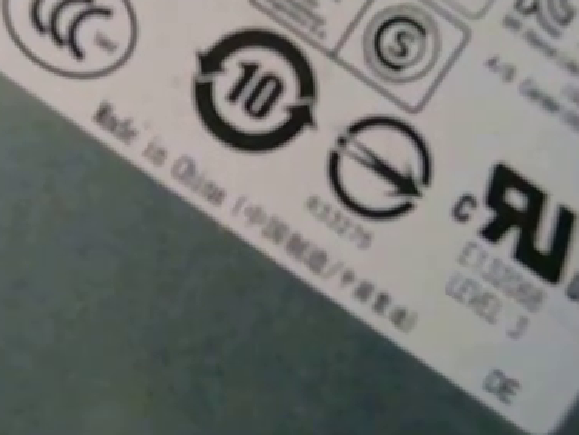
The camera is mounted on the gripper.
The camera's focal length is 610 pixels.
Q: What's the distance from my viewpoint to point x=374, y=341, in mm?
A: 36 millimeters
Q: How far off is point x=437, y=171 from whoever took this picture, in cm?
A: 3.6 centimeters
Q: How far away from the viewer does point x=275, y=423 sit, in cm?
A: 3.6 centimeters
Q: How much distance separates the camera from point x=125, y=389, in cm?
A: 3.5 centimeters
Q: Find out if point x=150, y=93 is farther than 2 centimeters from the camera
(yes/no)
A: yes
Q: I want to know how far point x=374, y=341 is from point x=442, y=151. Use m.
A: 0.012 meters
